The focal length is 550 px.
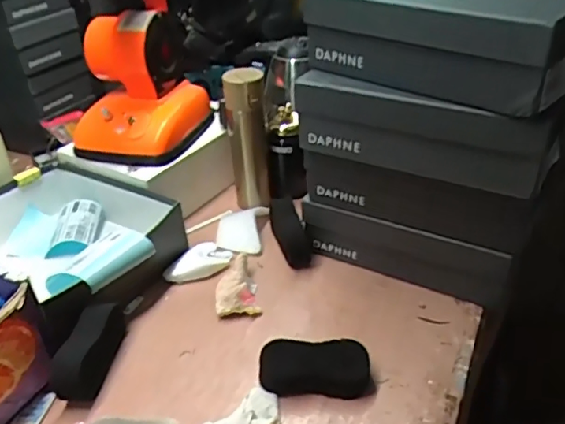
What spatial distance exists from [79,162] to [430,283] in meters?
0.583

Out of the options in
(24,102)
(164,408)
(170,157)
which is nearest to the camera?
(164,408)

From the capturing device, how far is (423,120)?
603 mm

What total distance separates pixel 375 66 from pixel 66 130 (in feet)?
2.144

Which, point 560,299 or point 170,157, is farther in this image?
point 560,299

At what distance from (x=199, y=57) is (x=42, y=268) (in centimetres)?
52.0

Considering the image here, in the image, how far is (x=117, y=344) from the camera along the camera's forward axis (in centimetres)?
68.9

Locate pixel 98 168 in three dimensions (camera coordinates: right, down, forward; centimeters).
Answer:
(-29.6, -7.0, 87.5)

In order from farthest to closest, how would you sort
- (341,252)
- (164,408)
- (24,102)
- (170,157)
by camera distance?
1. (24,102)
2. (170,157)
3. (341,252)
4. (164,408)

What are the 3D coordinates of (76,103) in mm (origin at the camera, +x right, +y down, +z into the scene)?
(-441, -231, 1164)

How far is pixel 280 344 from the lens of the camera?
2.123 feet

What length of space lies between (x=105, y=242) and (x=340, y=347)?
337 mm

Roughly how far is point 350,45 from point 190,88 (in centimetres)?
43.4

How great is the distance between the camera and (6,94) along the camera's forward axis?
3.458 ft

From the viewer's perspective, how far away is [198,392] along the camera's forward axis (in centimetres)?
63.8

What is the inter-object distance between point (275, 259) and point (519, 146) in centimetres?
39.0

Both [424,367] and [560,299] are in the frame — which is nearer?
[424,367]

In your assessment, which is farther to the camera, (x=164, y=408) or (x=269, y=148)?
(x=269, y=148)

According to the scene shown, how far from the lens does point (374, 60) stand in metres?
0.616

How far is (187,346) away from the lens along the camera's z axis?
2.271ft

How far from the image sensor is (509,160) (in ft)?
1.868

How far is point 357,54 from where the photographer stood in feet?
2.044

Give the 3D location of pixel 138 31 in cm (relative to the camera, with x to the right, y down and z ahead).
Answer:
(-21.9, -27.4, 82.8)
